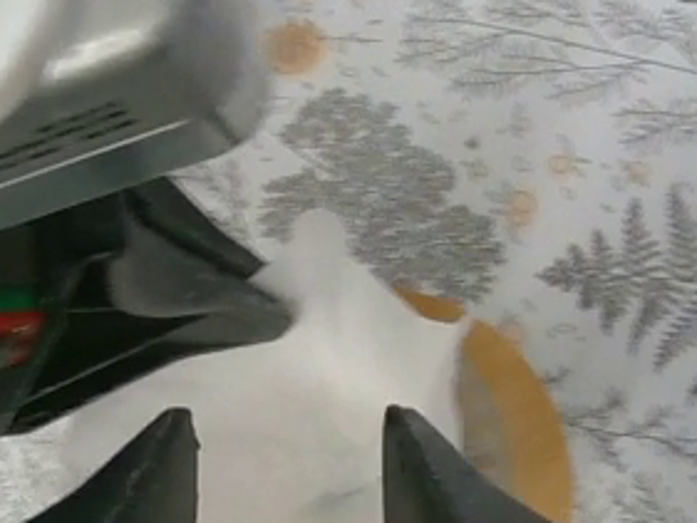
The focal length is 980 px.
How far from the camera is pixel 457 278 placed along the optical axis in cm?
44.6

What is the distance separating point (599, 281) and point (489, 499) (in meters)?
0.342

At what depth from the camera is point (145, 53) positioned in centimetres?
9.2

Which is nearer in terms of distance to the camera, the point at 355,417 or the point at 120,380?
the point at 120,380

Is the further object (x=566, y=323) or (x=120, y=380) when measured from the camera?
(x=566, y=323)

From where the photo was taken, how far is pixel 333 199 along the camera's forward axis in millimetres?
470

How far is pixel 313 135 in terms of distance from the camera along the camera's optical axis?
480 millimetres

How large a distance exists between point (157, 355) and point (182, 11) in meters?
0.141

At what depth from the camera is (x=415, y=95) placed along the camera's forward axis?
472 mm

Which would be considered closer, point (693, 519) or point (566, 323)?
point (693, 519)

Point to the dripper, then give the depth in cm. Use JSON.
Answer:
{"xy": [514, 422], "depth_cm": 28.4}

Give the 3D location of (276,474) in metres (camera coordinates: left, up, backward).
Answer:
(0.020, -0.059, -0.265)

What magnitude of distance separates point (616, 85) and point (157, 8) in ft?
1.273

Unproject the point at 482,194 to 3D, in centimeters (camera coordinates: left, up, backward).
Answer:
(-6.1, 3.0, -45.2)

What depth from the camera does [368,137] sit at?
47.3cm

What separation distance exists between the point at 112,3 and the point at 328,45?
0.409m

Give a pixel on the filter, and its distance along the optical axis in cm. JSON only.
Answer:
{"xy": [298, 469], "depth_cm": 26.5}

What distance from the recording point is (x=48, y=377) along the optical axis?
19.9 centimetres

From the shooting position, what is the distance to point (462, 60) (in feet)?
1.544
